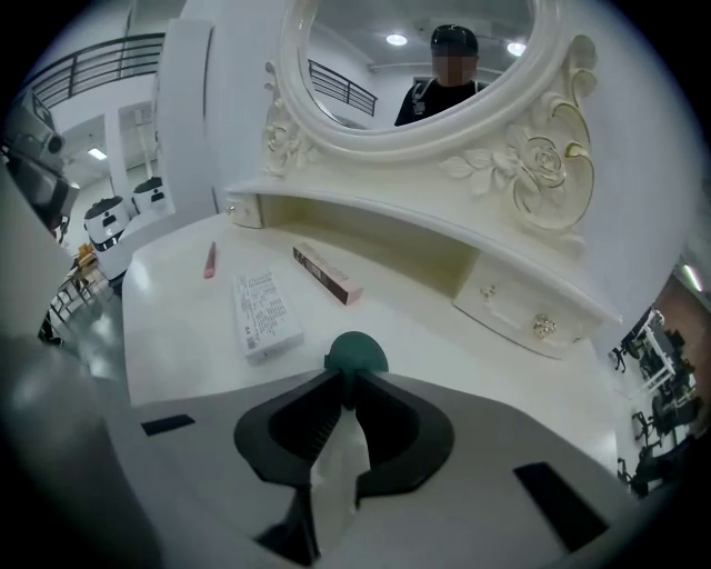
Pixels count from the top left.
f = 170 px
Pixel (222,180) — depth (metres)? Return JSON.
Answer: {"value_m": 0.646}
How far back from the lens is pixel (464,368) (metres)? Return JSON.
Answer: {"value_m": 0.123}
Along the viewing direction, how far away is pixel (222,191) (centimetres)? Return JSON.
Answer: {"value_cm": 69.5}
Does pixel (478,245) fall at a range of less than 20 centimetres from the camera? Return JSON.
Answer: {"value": true}
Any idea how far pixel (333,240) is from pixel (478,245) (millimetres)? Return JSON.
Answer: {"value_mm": 232}
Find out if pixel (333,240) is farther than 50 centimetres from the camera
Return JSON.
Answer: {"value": false}
